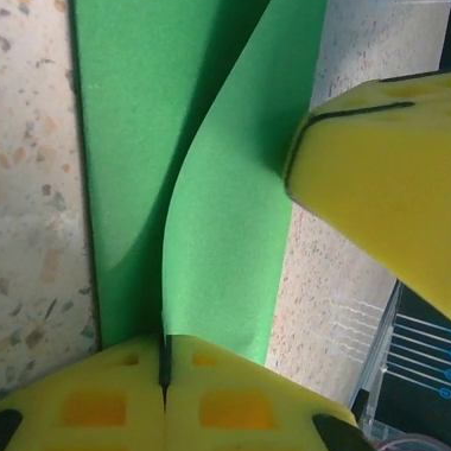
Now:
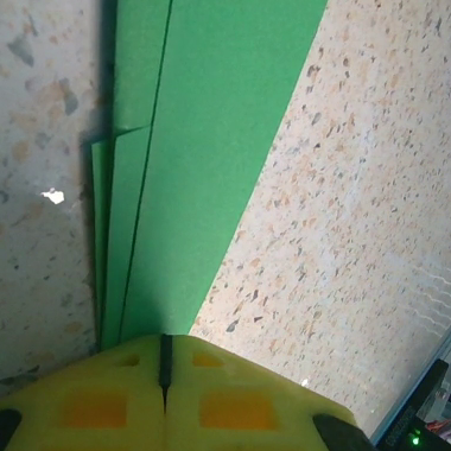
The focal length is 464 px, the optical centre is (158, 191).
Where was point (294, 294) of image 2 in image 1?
hidden
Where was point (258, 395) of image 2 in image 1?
on the gripper
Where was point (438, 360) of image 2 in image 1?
[360, 389]
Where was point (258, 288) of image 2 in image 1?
hidden
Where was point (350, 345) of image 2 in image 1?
hidden
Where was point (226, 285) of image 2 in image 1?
hidden
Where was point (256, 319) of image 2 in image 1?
hidden
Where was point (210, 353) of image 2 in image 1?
on the gripper
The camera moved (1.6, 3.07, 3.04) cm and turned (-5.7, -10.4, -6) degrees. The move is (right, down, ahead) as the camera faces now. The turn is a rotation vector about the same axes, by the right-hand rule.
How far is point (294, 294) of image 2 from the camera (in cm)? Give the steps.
Same point in image 1: hidden, so can't triangulate
Estimated depth: about 13.7 cm
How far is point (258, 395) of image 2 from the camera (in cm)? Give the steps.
Same point in image 1: it moves with the camera, so can't triangulate
Estimated depth: about 6.8 cm
